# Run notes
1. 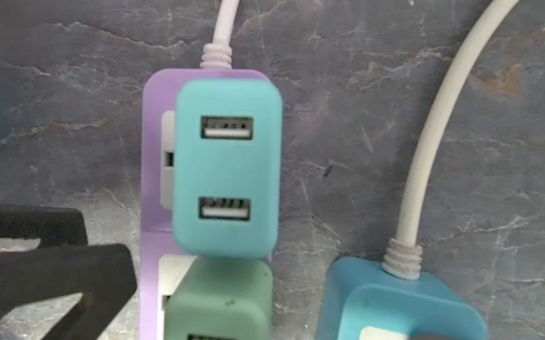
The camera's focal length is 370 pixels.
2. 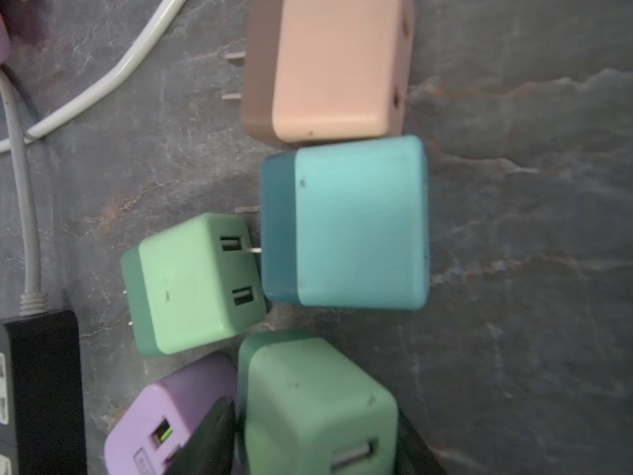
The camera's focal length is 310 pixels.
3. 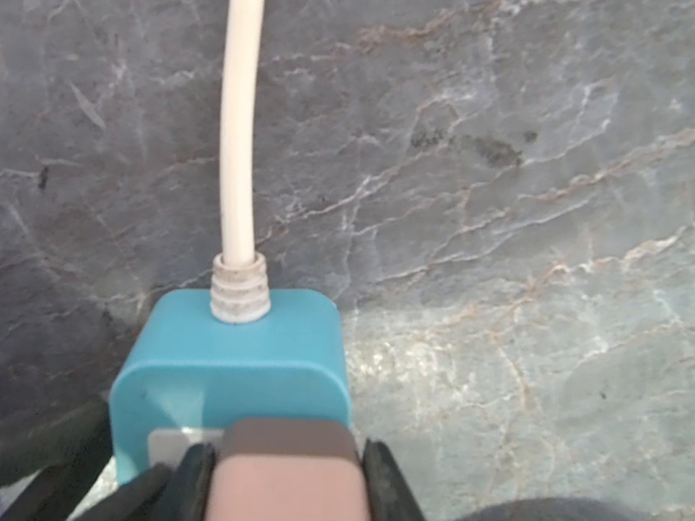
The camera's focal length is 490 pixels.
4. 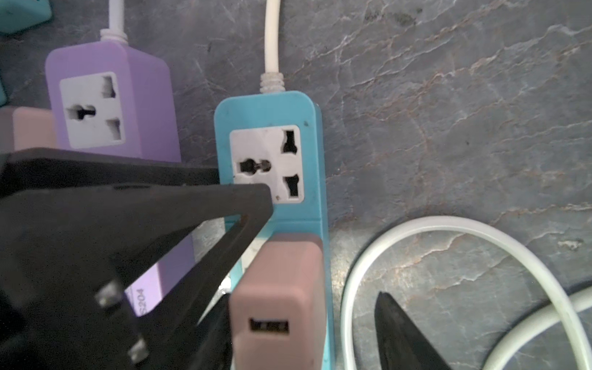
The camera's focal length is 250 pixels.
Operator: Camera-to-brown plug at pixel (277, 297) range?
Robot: 3.0 inches
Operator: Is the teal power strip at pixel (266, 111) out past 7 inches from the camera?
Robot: No
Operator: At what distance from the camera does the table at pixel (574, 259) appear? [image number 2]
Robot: 3.2 inches
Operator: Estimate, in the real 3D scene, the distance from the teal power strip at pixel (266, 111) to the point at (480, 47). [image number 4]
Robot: 4.4 inches
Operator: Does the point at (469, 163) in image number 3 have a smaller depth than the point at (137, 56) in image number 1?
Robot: Yes
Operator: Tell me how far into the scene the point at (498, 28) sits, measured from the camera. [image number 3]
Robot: 4.3 inches
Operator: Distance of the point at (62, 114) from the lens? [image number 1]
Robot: 6.2 inches
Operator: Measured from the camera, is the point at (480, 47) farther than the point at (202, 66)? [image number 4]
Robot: No
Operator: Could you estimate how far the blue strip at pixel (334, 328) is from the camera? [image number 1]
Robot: 5.6 inches
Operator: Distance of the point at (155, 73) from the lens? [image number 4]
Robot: 5.4 inches
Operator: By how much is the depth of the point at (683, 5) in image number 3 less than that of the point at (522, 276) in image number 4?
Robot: 0.8 inches
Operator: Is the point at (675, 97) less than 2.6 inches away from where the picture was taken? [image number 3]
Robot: No
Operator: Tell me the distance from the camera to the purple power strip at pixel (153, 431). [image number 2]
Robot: 4.2 inches
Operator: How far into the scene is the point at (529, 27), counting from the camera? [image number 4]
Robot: 4.4 inches
